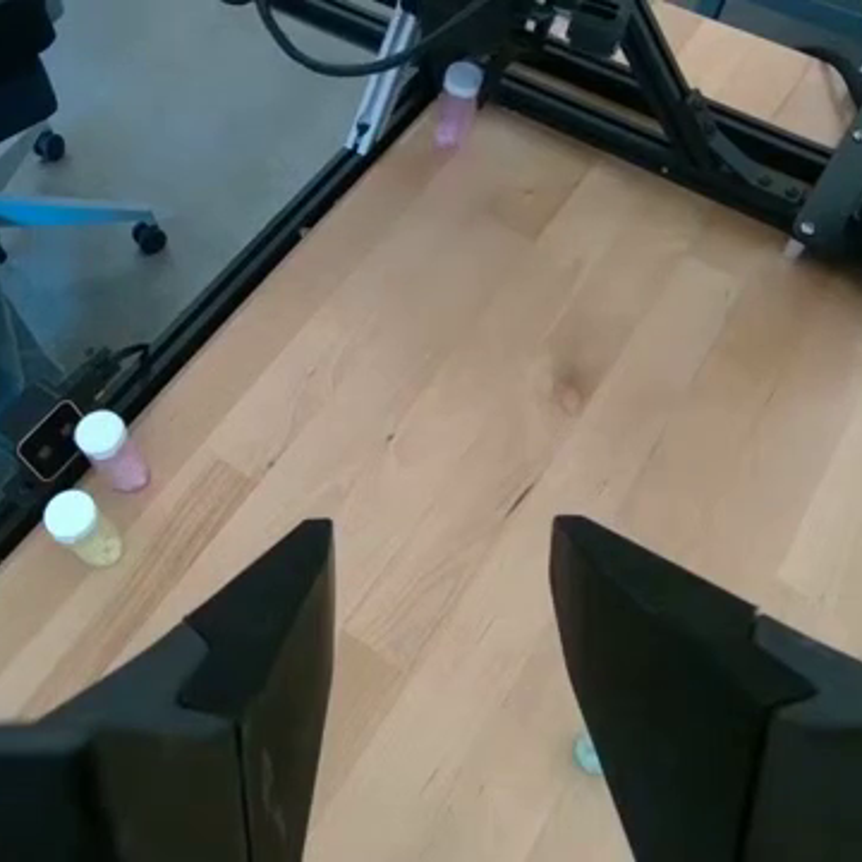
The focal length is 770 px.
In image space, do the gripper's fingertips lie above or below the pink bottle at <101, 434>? The gripper's fingertips appear below the pink bottle at <101, 434> in the photo.
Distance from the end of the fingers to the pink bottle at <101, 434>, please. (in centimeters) Distance is 35.8 centimetres.
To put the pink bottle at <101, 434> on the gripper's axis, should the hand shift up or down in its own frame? You'd move down.
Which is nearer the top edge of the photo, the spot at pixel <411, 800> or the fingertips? The fingertips are closer to the top edge than the spot at pixel <411, 800>.
